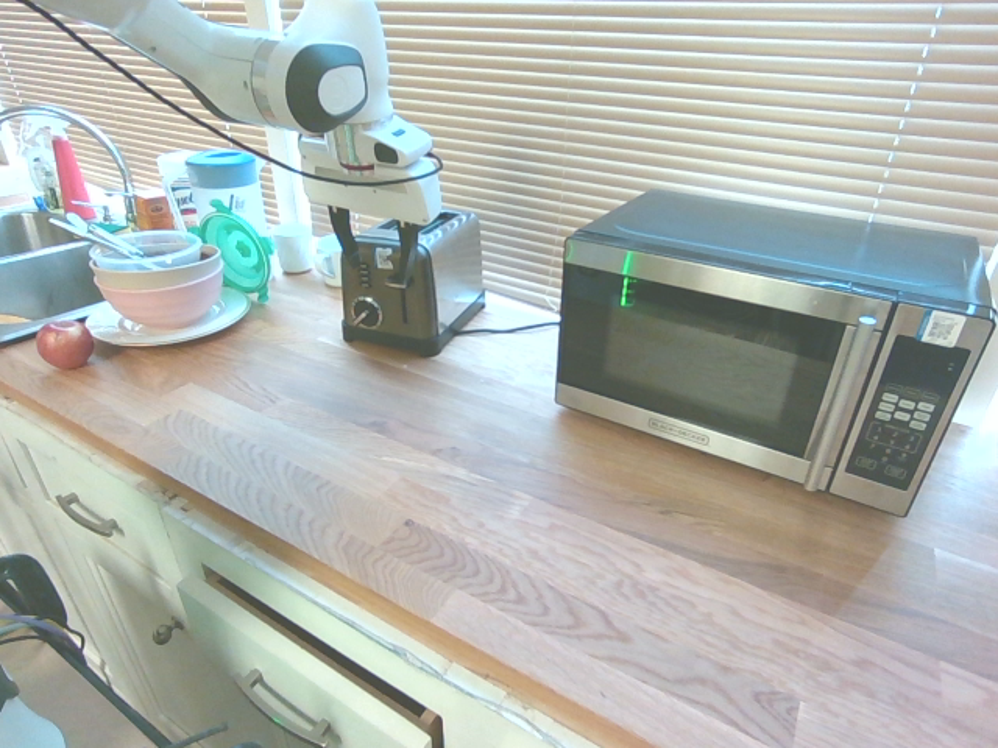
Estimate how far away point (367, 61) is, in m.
0.661
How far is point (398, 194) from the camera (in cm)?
75.3
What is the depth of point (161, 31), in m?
0.569
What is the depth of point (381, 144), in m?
0.702
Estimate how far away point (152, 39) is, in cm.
56.3
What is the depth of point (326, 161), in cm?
77.3
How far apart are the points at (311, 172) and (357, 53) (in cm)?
20.5
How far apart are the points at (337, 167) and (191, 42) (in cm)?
20.8
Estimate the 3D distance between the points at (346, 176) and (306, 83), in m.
0.188
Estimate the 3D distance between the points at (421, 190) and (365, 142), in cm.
8.1
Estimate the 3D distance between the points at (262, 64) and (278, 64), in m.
0.019
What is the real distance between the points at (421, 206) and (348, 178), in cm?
11.0
